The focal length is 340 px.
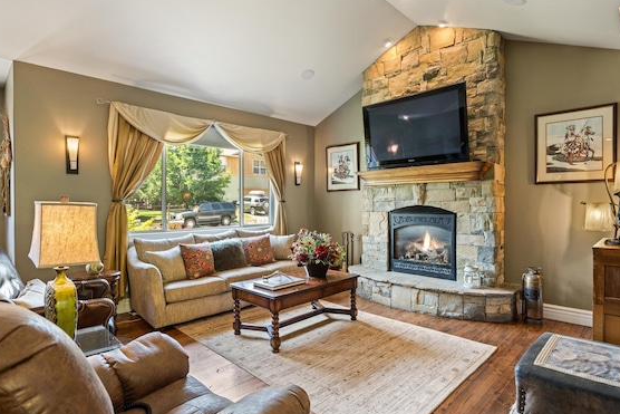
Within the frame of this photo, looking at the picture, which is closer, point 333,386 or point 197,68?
point 333,386

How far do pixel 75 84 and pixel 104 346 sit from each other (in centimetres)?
338

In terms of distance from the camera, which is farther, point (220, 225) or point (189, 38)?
point (220, 225)

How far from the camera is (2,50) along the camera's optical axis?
3486 millimetres

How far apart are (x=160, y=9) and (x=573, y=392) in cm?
441

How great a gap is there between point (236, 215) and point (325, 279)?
2524 mm

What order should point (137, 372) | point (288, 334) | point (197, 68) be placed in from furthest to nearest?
1. point (197, 68)
2. point (288, 334)
3. point (137, 372)

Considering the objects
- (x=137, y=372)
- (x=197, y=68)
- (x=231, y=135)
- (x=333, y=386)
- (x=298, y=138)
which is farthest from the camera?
(x=298, y=138)

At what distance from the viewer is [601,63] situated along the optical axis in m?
3.46

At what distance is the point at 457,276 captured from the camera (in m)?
4.17

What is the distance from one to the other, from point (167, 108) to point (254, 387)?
3.81m

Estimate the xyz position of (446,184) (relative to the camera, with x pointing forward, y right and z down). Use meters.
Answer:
(4.28, 1.75, -0.28)

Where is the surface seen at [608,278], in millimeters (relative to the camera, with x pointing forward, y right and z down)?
(2346, 2141, 512)

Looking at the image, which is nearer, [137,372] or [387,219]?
[137,372]

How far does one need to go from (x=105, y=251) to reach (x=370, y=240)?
3.48 metres

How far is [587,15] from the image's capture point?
115 inches

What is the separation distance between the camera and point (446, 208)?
4.28 m

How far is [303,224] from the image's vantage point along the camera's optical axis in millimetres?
6384

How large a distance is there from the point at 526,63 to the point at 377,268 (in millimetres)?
3208

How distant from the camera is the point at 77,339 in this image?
2.04 m

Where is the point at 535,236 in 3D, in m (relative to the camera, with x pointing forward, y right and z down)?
(3.88, 2.66, 0.34)

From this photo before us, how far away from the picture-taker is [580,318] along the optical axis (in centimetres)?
354

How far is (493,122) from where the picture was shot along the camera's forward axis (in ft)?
12.8
